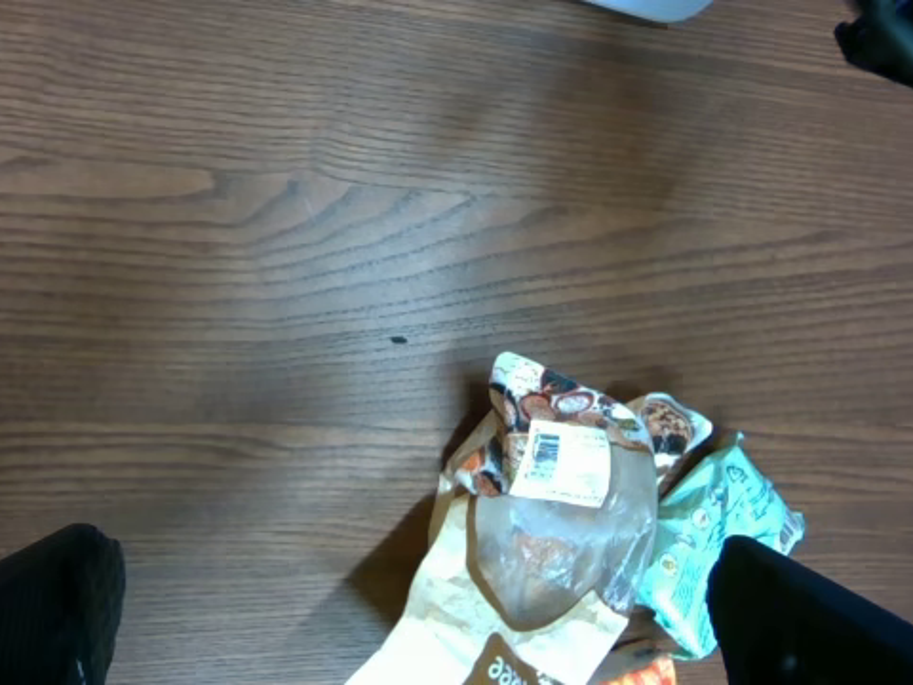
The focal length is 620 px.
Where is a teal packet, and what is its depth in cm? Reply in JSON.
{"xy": [723, 503], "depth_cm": 34.8}
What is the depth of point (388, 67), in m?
0.31
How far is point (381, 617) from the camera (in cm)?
32.8
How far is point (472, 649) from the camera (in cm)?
28.1
